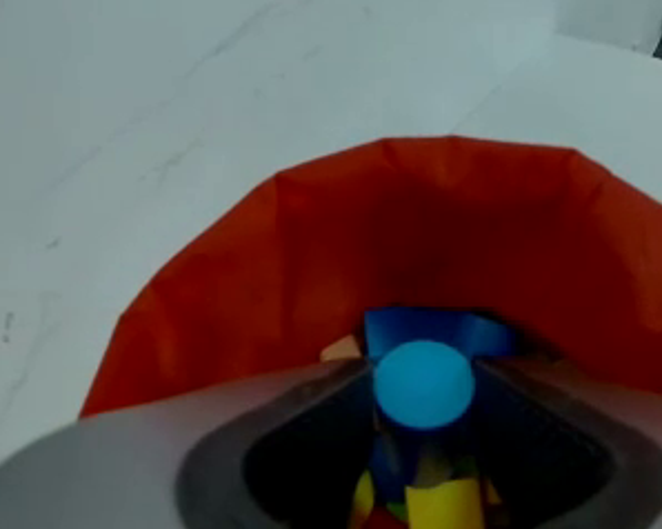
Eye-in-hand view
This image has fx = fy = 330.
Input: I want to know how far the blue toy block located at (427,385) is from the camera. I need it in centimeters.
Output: approx. 9.9 cm
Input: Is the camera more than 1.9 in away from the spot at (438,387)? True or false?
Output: true
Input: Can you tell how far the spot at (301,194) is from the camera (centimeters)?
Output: approx. 11.0 cm
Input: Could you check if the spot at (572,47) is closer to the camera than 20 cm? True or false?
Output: false
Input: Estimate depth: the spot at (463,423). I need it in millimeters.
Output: approx. 95 mm
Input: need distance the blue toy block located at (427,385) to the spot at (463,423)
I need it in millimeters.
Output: approx. 16 mm
